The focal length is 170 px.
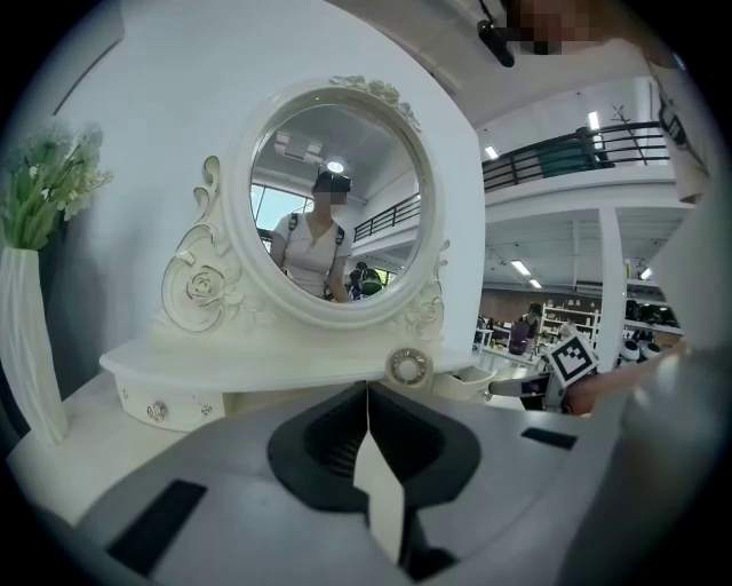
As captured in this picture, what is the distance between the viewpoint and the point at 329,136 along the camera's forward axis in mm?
350

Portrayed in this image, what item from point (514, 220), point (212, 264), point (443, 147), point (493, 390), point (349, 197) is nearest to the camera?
point (212, 264)

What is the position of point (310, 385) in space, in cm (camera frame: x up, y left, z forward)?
(-12.5, 7.5, 21.7)

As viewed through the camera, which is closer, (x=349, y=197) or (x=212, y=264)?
(x=212, y=264)

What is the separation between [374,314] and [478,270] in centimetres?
59.1

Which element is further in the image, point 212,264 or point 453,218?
point 453,218

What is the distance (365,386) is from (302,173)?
0.430 metres

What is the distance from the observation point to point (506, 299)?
15.150 ft

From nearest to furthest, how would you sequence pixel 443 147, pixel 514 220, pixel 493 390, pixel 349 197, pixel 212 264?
pixel 212 264, pixel 493 390, pixel 349 197, pixel 443 147, pixel 514 220

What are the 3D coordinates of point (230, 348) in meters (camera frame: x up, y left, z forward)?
(-0.096, 0.238, 0.253)

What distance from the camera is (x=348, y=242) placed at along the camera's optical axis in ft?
1.311

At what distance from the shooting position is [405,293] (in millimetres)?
415

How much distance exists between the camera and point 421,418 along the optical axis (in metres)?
0.063

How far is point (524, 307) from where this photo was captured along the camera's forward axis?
4147 mm

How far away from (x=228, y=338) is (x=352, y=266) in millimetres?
297

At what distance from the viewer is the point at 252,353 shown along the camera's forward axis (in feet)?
0.894

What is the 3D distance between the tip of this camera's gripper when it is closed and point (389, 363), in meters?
0.152

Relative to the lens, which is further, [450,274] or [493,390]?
[450,274]

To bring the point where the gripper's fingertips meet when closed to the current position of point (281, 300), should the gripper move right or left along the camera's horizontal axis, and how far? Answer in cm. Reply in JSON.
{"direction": "left", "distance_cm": 15.4}

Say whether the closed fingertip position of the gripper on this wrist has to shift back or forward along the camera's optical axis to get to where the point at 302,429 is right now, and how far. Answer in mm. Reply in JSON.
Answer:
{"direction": "back", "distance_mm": 55}

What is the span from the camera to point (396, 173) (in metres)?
0.447

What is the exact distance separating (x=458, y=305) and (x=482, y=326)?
5.325 metres

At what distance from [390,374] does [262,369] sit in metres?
0.191

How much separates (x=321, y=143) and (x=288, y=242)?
10.79 inches

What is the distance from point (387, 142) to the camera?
1.374 feet

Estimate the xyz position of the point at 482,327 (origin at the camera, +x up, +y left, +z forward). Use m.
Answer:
(-1.035, -3.618, 4.692)

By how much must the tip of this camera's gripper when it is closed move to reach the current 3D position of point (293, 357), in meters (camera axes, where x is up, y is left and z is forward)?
(-0.064, 0.141, 0.187)
